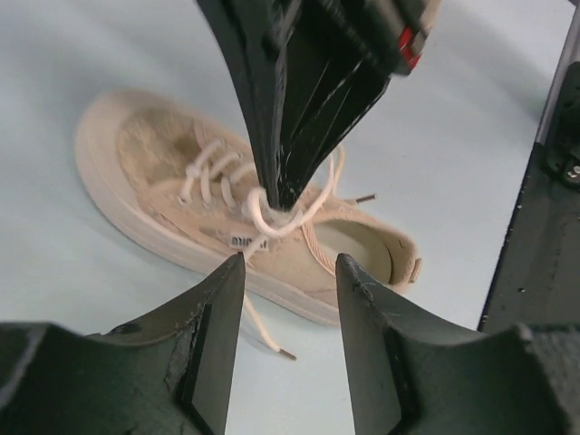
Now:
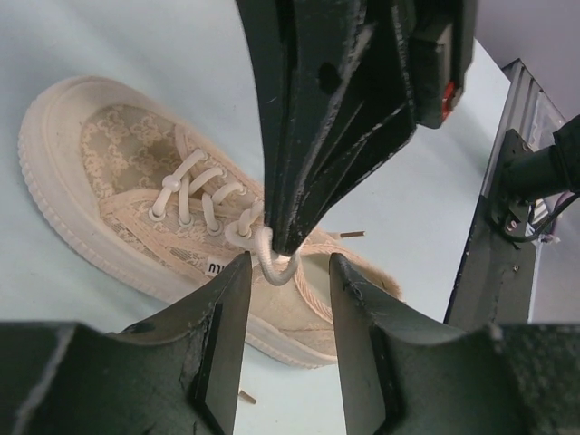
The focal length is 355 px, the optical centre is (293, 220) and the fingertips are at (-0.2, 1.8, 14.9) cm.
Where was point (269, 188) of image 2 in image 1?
[256, 154]
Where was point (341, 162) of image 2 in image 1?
[316, 121]
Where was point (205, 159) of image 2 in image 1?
[222, 146]
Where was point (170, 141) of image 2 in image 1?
[192, 135]
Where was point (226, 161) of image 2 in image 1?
[242, 145]
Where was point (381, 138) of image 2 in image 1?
[357, 93]
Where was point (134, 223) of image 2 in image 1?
[167, 209]
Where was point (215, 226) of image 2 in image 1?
[233, 204]
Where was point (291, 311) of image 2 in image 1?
[309, 273]
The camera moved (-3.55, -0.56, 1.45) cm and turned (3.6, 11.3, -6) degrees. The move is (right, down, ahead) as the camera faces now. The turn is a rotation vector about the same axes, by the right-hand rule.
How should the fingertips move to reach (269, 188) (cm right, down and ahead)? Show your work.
Same point in image 1: (256, 154)
Lens distortion: small
Without the rotation = (256, 154) rotated by (-3.6, -11.3, 6) degrees = (190, 167)
Parallax in x = 190 − 269 = -79 px
Pixels from centre = 190 − 293 = -103 px
Depth = (focal length × move right − pixels from centre × move ahead) ÷ parallax = (355 × (-3.55) − (-103) × 1.45) ÷ (-79) = (-1260.25 − (-149.35)) ÷ (-79) = -1110.9 ÷ (-79) = 14.1 cm
Right of the camera = (x − centre x) × depth ÷ focal length = (269 − 293) × 14.1 ÷ 355 = -1.0 cm
Down from the camera = (y − centre y) × depth ÷ focal length = (188 − 220) × 14.1 ÷ 355 = -1.3 cm
From the fingertips = (right, down, depth) − fingertips = (-1.0, -1.3, 14.1) − (-0.2, 1.8, 14.9) = (-0.8, -3.1, -0.8) cm
Between the fingers? no
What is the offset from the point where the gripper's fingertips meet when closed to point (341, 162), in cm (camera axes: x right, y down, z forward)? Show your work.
Same point in image 1: (316, 121)
Lens distortion: small
Without the rotation = (316, 121) rotated by (-3.6, -11.3, 6) degrees = (255, 144)
Parallax in x = 255 − 341 = -86 px
Pixels from centre = 255 − 293 = -38 px
Depth = (focal length × move right − pixels from centre × move ahead) ÷ parallax = (355 × (-3.55) − (-38) × 1.45) ÷ (-86) = (-1260.25 − (-55.1)) ÷ (-86) = -1205.15 ÷ (-86) = 14.0 cm
Right of the camera = (x − centre x) × depth ÷ focal length = (341 − 293) × 14.0 ÷ 355 = 1.9 cm
Down from the camera = (y − centre y) × depth ÷ focal length = (162 − 220) × 14.0 ÷ 355 = -2.3 cm
From the fingertips = (right, down, depth) − fingertips = (1.9, -2.3, 14.0) − (-0.2, 1.8, 14.9) = (2.1, -4.1, -0.9) cm
Between the fingers? no
